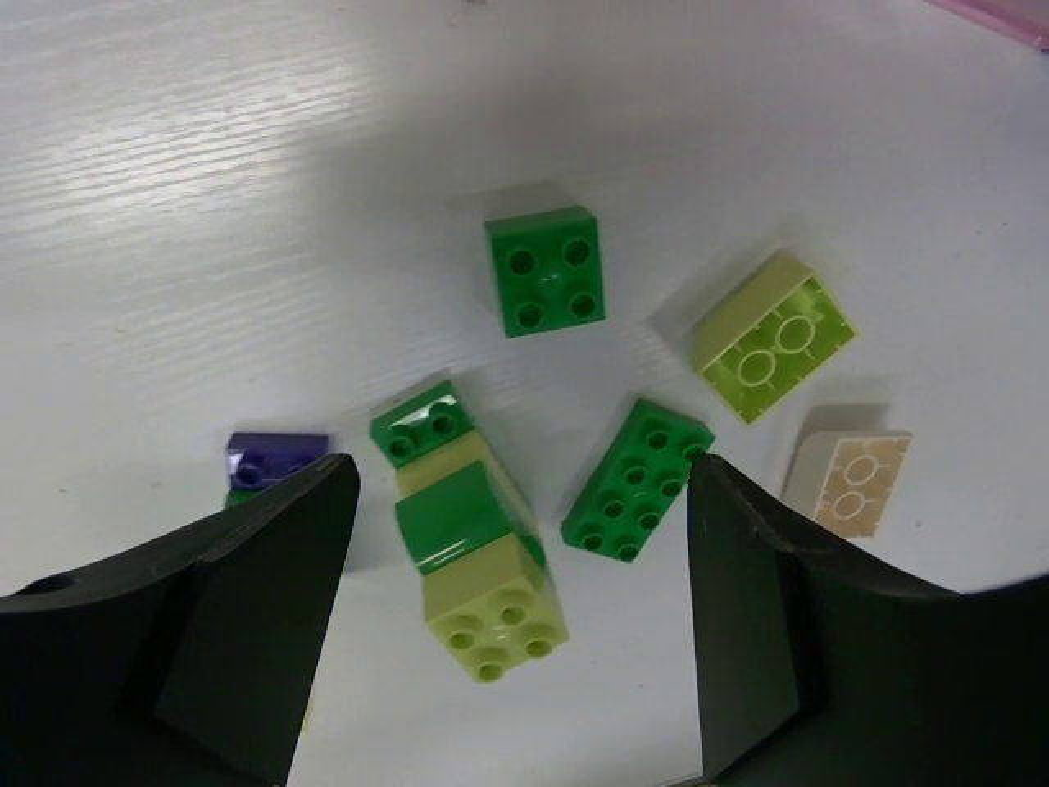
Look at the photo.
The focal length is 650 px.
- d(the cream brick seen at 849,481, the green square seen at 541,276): 14.5 cm
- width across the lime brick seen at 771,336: 4.6 cm
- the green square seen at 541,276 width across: 3.1 cm
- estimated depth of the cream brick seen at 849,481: 24.1 cm
